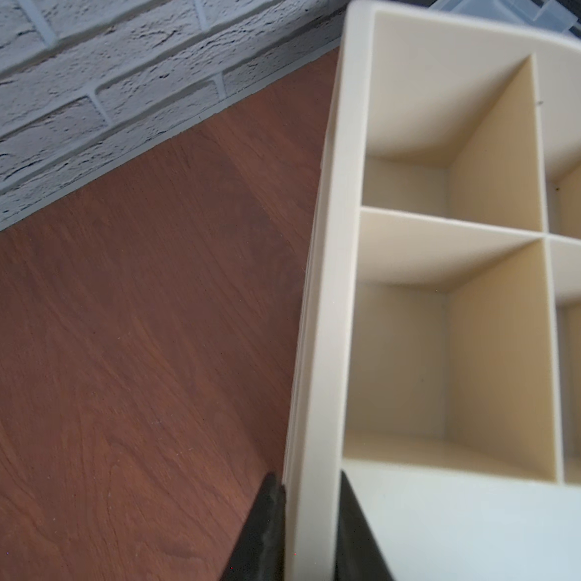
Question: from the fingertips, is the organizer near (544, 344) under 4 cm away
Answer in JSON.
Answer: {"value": false}

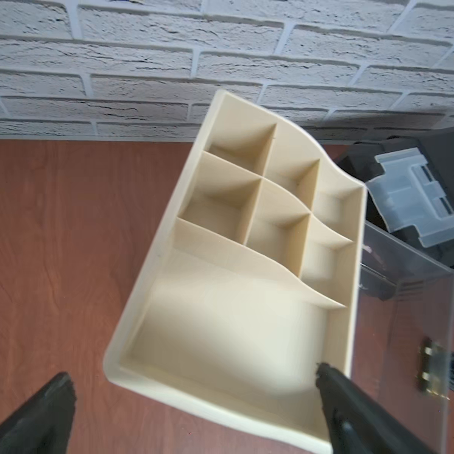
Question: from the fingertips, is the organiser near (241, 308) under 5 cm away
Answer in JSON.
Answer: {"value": false}

